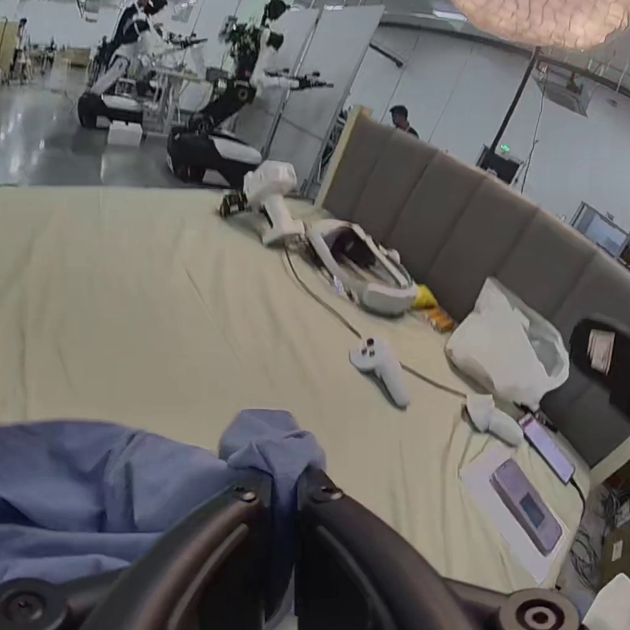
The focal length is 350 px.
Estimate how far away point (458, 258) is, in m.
0.793
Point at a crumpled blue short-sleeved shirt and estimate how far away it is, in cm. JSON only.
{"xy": [52, 494], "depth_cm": 22.9}
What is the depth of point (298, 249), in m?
0.834
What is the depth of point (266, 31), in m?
1.853
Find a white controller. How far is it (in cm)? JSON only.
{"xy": [380, 370], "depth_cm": 52.8}
